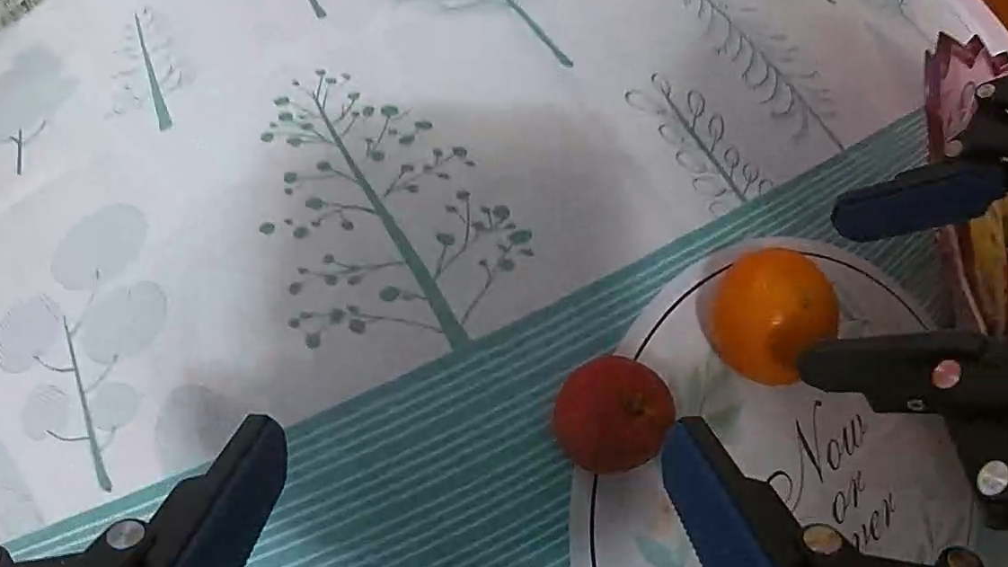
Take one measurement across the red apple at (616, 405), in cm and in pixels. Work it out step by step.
Real size ≈ 3.2 cm
Edge pixels: (583, 467), (640, 364)
Apparent size = √((640 - 583)² + (467 - 364)²) = 118 px
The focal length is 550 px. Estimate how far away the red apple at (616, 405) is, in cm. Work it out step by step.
Distance = focal length × real size / apparent size = 550 × 3.2 / 118 = 14.9 cm
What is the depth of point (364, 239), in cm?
18.3
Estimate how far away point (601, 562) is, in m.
0.147
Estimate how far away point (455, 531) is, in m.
0.149
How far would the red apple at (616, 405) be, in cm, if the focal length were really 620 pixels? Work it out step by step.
Distance = focal length × real size / apparent size = 620 × 3.2 / 118 = 16.8 cm
